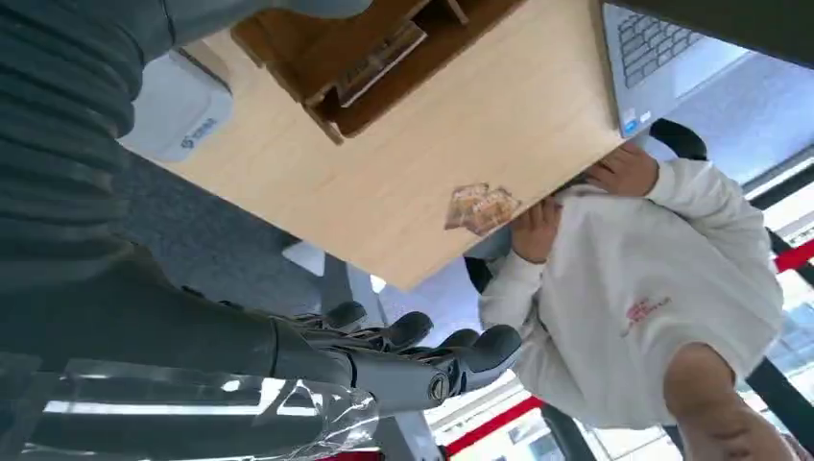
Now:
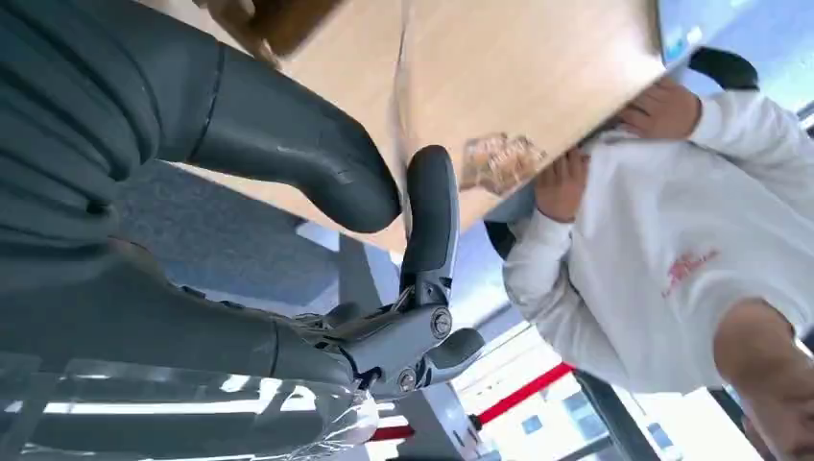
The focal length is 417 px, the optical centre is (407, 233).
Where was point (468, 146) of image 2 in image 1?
[455, 192]
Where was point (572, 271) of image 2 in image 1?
[542, 308]
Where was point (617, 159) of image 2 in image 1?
[586, 210]
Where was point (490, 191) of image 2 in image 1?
[471, 231]
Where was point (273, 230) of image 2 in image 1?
[260, 250]
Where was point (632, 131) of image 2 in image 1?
[599, 185]
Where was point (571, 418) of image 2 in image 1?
[538, 458]
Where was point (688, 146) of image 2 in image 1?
[648, 203]
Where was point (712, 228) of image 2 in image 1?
[666, 277]
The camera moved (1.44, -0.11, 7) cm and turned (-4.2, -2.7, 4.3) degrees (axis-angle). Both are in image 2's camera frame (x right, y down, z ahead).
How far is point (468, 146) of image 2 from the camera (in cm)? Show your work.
In image 1: (455, 192)
Lens distortion: small
Without the rotation = (455, 192) rotated by (4.2, 2.7, -4.3) degrees = (471, 156)
Parallax in y = 156 - 146 = 10 px
Pixels from centre = 156 - 233 = -77 px
Depth = (focal length * move down - pixels from centre * move ahead) / parallax = (417 * (-0.11) - (-77) * 7) / 10 = (-45.87 - (-539)) / 10 = 493.13 / 10 = 49.3 cm
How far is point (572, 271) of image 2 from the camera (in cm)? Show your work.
In image 1: (542, 308)
Lens distortion: small
Without the rotation = (542, 308) rotated by (4.2, 2.7, -4.3) degrees = (567, 267)
Parallax in x = 567 - 572 = -5 px, too small to triangulate
Estimated depth: about 91.0 cm
